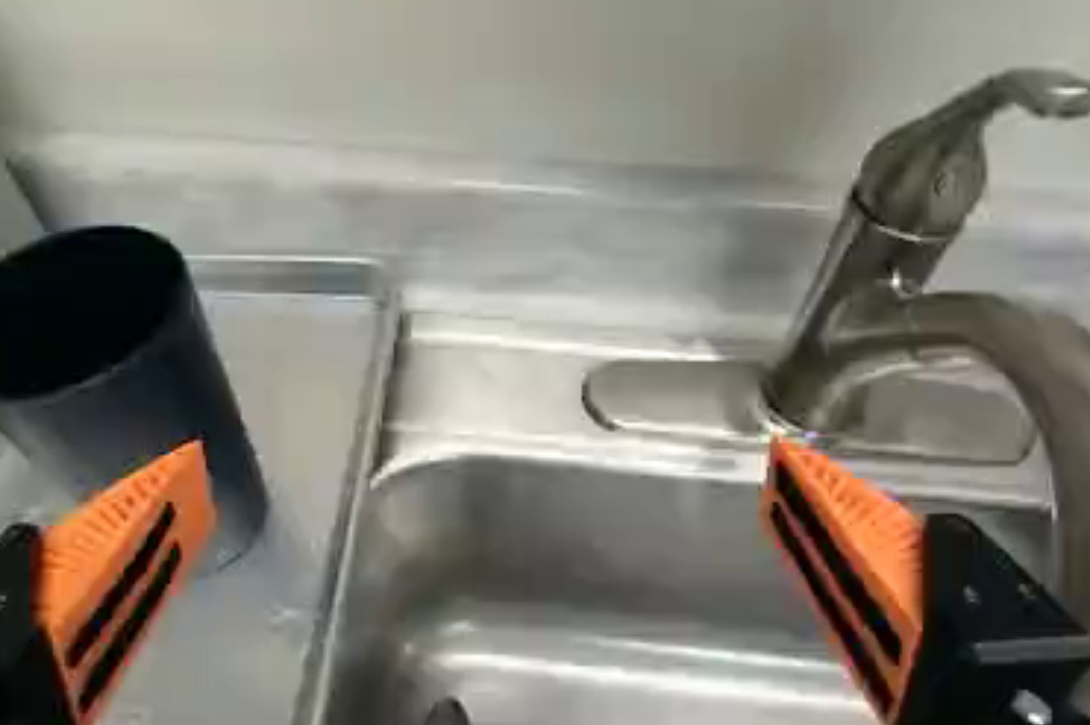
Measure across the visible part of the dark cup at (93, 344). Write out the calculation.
Physical size ≈ 16.4 cm
Endpoints: (1, 260), (265, 502)
Size in pixels = √((265 − 1)² + (502 − 260)²) = 358 px
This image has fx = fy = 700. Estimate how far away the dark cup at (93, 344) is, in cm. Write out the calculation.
Distance = focal length × physical size / size in pixels = 700 × 16.4 / 358 = 32.1 cm
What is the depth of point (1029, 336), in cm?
21.3
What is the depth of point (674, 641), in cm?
50.5
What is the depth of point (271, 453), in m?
0.400
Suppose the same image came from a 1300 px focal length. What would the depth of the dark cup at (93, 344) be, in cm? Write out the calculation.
Distance = focal length × physical size / size in pixels = 1300 × 16.4 / 358 = 59.6 cm
